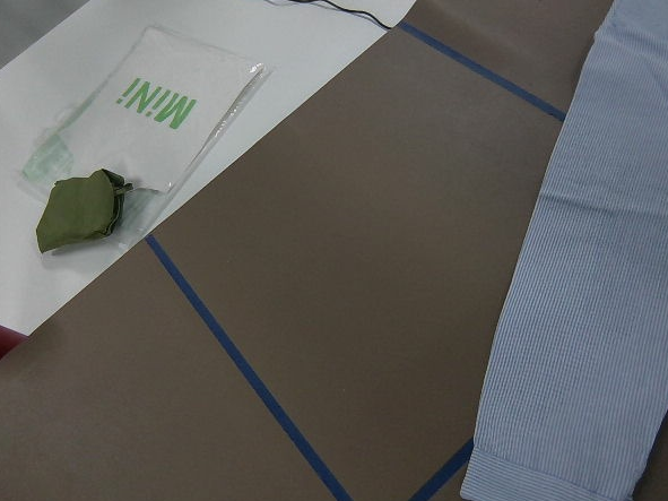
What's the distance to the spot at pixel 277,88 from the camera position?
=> roughly 31.8 inches
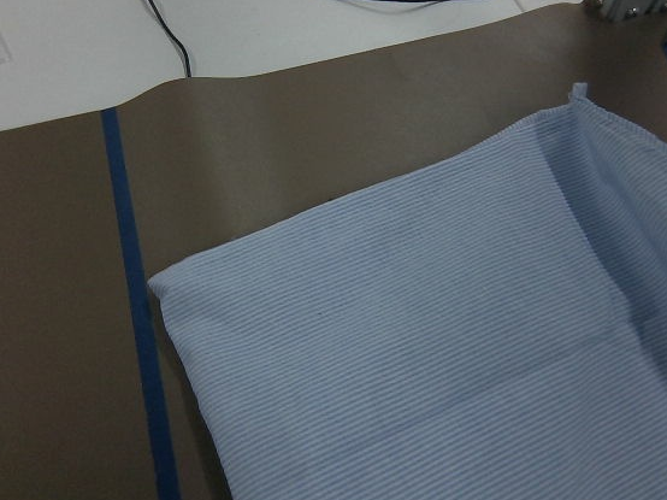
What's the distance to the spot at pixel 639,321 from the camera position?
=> roughly 12.1 inches
